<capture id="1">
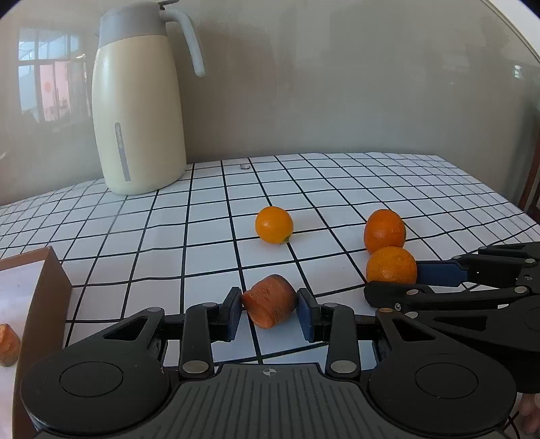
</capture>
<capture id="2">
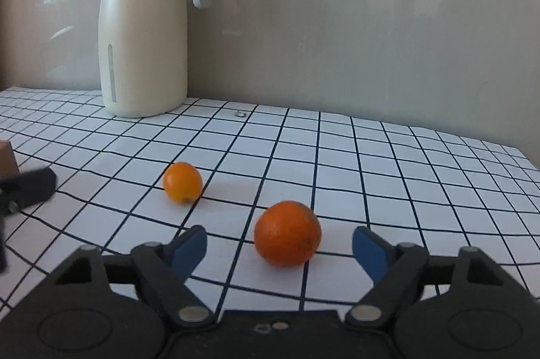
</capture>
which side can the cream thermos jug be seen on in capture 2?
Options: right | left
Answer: left
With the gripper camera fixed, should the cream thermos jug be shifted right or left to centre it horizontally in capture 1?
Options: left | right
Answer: right
